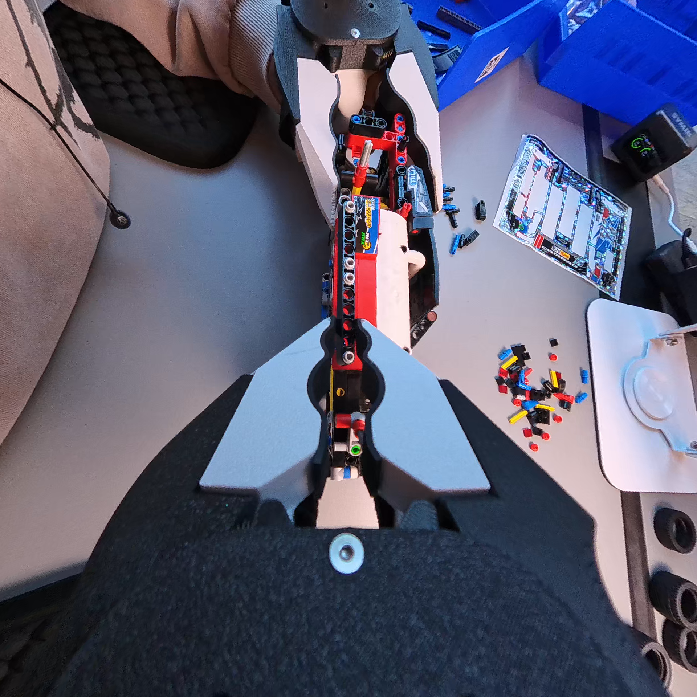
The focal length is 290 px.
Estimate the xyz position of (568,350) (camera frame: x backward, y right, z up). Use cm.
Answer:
(-34.6, 26.1, -0.2)

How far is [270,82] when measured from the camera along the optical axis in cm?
23.8

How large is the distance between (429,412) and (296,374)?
4.3 centimetres

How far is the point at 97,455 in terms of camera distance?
21.3 cm

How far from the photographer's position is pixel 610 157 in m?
0.44

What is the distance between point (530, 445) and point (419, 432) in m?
0.30

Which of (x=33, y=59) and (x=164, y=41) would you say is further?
(x=164, y=41)

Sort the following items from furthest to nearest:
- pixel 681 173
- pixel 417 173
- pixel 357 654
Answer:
pixel 681 173, pixel 417 173, pixel 357 654

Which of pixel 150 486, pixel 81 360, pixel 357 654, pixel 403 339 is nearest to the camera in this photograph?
pixel 357 654

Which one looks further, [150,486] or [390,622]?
[150,486]

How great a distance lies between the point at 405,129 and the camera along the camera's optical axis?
0.664 ft

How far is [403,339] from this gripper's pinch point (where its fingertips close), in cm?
3.5

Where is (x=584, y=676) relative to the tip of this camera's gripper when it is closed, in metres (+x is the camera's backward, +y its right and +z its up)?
(0.115, 0.031, -0.057)

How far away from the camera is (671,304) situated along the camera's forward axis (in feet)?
1.34

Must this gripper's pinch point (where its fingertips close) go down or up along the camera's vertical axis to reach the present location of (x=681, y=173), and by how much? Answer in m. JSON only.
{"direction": "up", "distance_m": 1.010}

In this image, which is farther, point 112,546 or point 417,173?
point 417,173

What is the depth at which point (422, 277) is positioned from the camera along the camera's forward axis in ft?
0.65

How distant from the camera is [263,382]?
9.3 cm

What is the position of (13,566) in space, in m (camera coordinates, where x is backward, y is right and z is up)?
(-0.191, -0.218, -0.142)

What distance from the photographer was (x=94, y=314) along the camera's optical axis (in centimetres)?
23.0

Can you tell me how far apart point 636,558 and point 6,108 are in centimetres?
62.6

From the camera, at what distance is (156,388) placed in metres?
0.23

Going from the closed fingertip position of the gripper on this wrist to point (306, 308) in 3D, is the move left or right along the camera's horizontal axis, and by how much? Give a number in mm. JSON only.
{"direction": "left", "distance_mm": 39}

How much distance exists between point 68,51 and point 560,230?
1.767 feet

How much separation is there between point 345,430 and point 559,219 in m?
0.42

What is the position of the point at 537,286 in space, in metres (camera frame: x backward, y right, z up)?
(-0.353, 0.228, 0.075)

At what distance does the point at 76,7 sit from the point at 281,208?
227 mm
